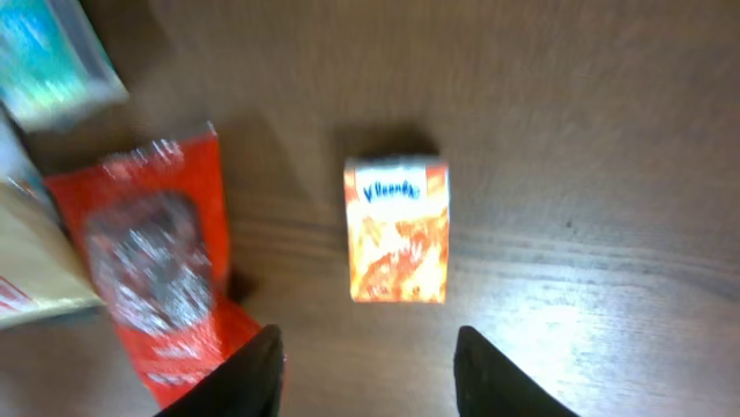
lateral and vertical fingertip move to the orange Kleenex tissue pack @ 397,189:
Right 1.4 centimetres and up 0.4 centimetres
the red snack packet @ 140,203 side relative to gripper (left/right):
Left
